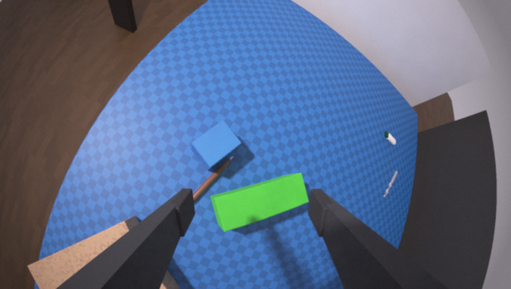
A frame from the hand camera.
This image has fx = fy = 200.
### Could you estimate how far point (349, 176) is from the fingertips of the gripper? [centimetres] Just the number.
28.1

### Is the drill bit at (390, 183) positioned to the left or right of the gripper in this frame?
right

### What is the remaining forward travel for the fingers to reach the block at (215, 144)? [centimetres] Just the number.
11.4

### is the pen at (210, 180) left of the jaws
Yep.

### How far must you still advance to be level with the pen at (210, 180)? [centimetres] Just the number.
12.7

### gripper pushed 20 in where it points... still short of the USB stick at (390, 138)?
Nope.

